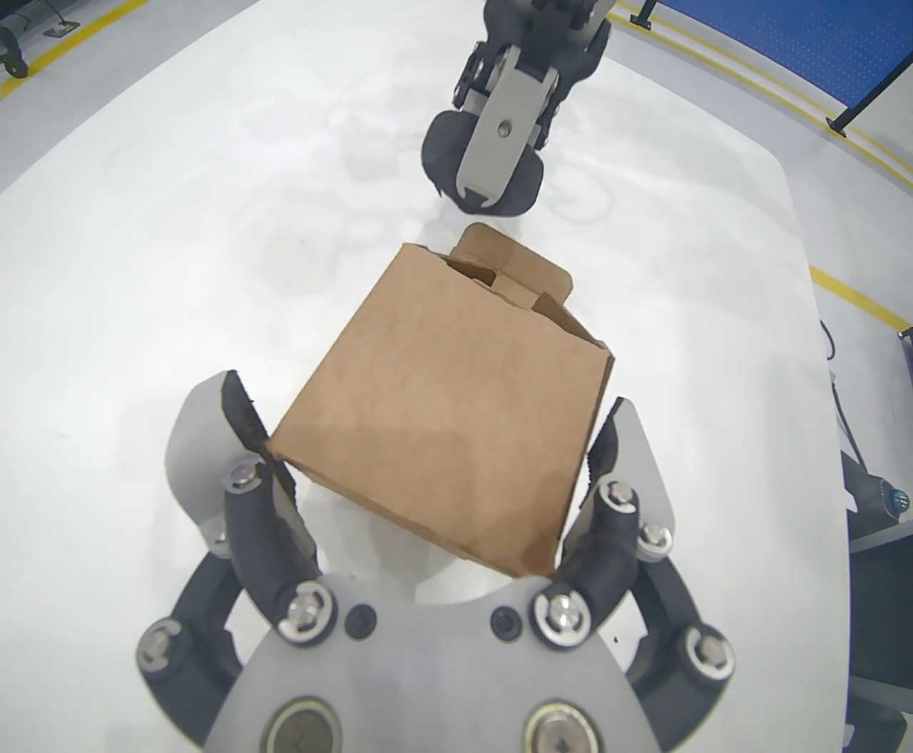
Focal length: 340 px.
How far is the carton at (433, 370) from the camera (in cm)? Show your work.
Physical size: about 7.9 cm
Edges: (347, 326), (585, 448)
Apparent size = sqrt((585 - 347)^2 + (448 - 326)^2) = 267 px
Distance from the camera = focal length * physical size / apparent size = 340 * 7.9 / 267 = 10.1 cm
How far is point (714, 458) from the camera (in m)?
0.207
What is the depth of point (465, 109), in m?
0.152
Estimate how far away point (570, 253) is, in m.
0.245
